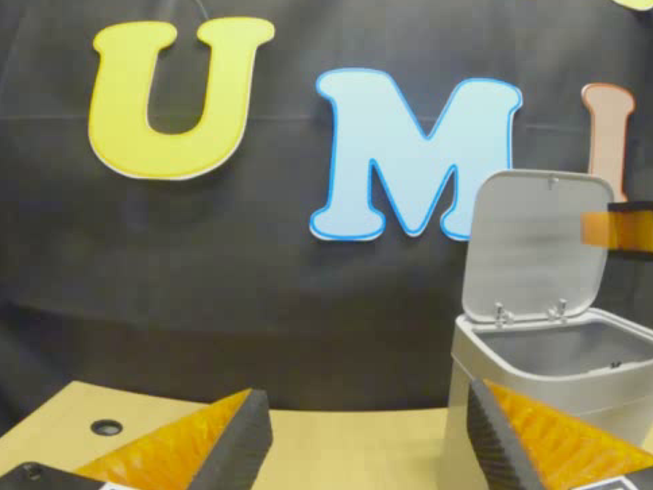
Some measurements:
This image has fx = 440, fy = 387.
please estimate depth for the spot at pixel (x=99, y=141)
(A) 1386mm (B) 694mm
(B)
Would you say the spot at pixel (x=452, y=486) lies more than 920mm from where the camera is?
(A) No (B) Yes
(A)
depth of the spot at pixel (x=317, y=375)
(A) 77mm (B) 792mm (C) 167mm (D) 364mm
(B)
